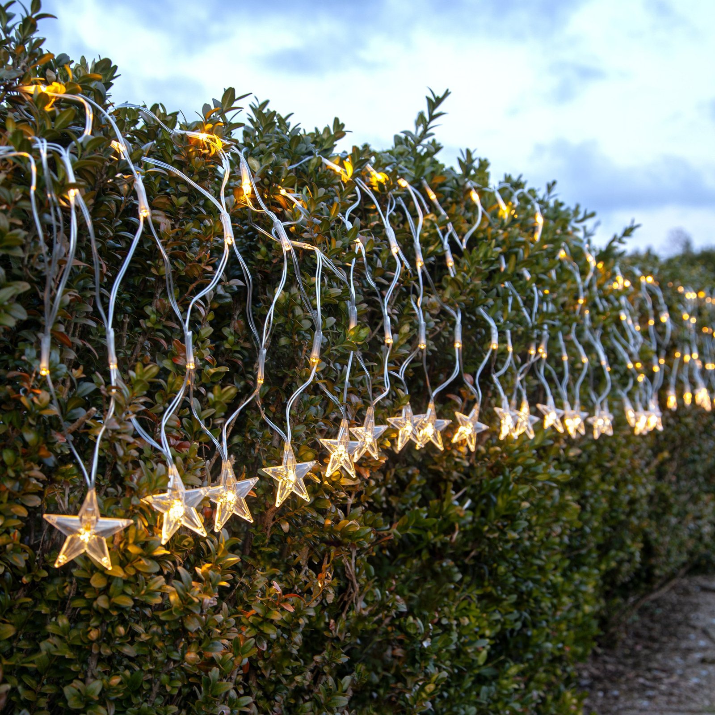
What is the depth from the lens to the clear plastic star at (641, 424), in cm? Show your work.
Edge pixels: (643, 410), (643, 434)
True size across the line of sight ≈ 16.0 cm
Apparent size = 434 - 410 = 24 px
Focal length ≈ 610 px
Distance from the camera = focal length · true size / apparent size = 610 · 16.0 / 24 = 406.7 cm
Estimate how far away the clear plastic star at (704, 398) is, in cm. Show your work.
Edge pixels: (702, 386), (707, 410)
True size across the line of sight ≈ 20.6 cm
Apparent size = √((707 - 702)² + (410 - 386)²) = 25 px
Distance from the camera = focal length · true size / apparent size = 610 · 20.6 / 25 = 502.6 cm
